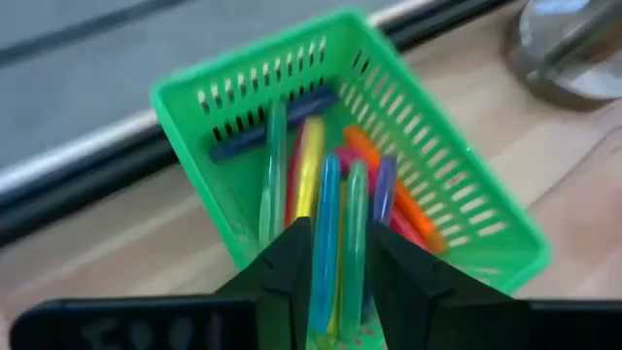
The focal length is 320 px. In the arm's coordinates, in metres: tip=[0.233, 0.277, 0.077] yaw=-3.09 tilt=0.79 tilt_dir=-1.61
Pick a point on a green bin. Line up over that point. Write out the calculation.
Green bin: pixel (340, 175)
Where the gripper would land: (330, 252)
Error right in the image: about 0.006 m
Error up in the image: about 0.038 m
Image right, in the arm's axes = (cos(yaw), sin(yaw)) = (cos(-3.09), sin(-3.09)) = (-0.999, -0.052)
Image up, in the arm's axes = (-sin(yaw), cos(yaw)) = (0.052, -0.999)
Move = error right * image right + error up * image up = 0.006 * (-0.999, -0.052) + 0.038 * (0.052, -0.999) = (-0.004, -0.038) m
New position = tip + move = (0.233, 0.277) + (-0.004, -0.038) = (0.229, 0.239) m
Distance to move = sqrt((-0.004)^2 + (-0.038)^2) = 0.038 m
Lined up before moving (within 0.02 m)? 0.038 >= 0.02, so no
